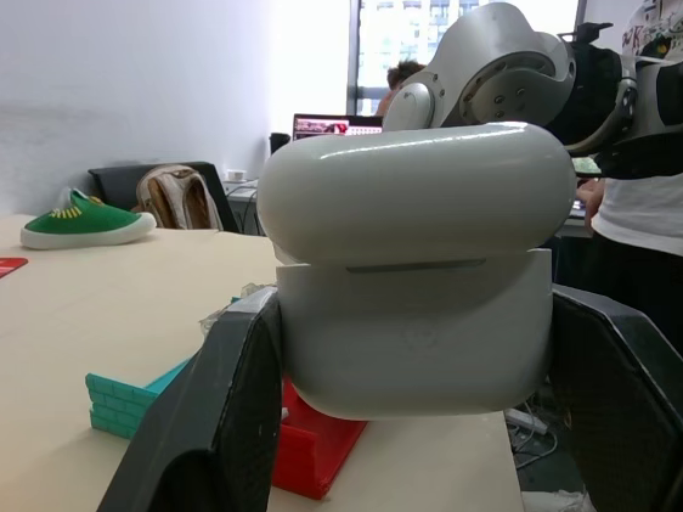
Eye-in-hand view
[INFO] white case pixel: (x=413, y=277)
